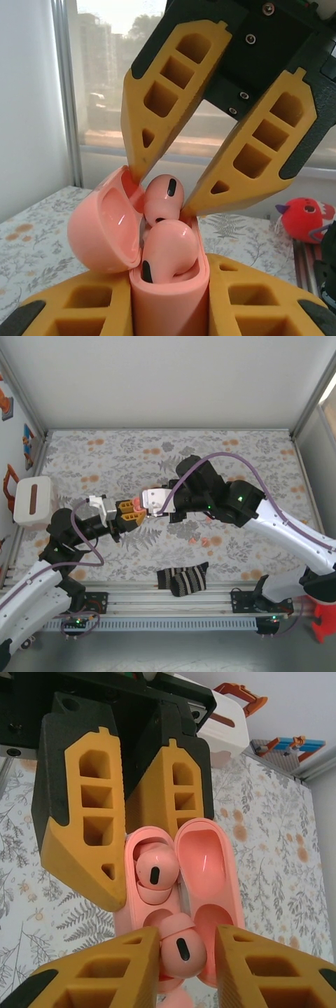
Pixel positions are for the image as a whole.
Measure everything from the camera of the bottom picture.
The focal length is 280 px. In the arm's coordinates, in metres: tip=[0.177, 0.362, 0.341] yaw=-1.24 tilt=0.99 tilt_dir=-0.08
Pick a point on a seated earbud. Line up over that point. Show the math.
Seated earbud: at (156, 871)
Spot straight below the gripper: (187, 940)
Offset right in the picture ≈ -0.014 m
Offset up in the picture ≈ 0.022 m
Picture right, in the arm's axes = (cos(yaw), sin(yaw)) = (cos(-1.24), sin(-1.24)) = (0.325, -0.946)
Picture up, in the arm's axes = (-sin(yaw), cos(yaw)) = (0.946, 0.325)
Move = offset right · picture right + offset up · picture up = -0.014 · (0.325, -0.946) + 0.022 · (0.946, 0.325) = (0.016, 0.020) m
Target = tip + move = (0.177, 0.362) + (0.016, 0.020) = (0.193, 0.382) m
Length of the move = √(0.016² + 0.020²) = 0.026 m
Already lined up (within 0.02 m)? 0.026 ≥ 0.02, so no
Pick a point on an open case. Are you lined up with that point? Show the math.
Open case: at (132, 907)
Spot straight below the gripper: (187, 940)
Offset right in the picture ≈ -0.017 m
Offset up in the picture ≈ 0.011 m
Picture right, in the arm's axes = (cos(yaw), sin(yaw)) = (cos(-1.24), sin(-1.24)) = (0.325, -0.946)
Picture up, in the arm's axes = (-sin(yaw), cos(yaw)) = (0.946, 0.325)
Move = offset right · picture right + offset up · picture up = -0.017 · (0.325, -0.946) + 0.011 · (0.946, 0.325) = (0.005, 0.020) m
Target = tip + move = (0.177, 0.362) + (0.005, 0.020) = (0.182, 0.382) m
Length of the move = √(0.005² + 0.020²) = 0.021 m
Lined up (within 0.02 m)? 0.021 ≥ 0.02, so no
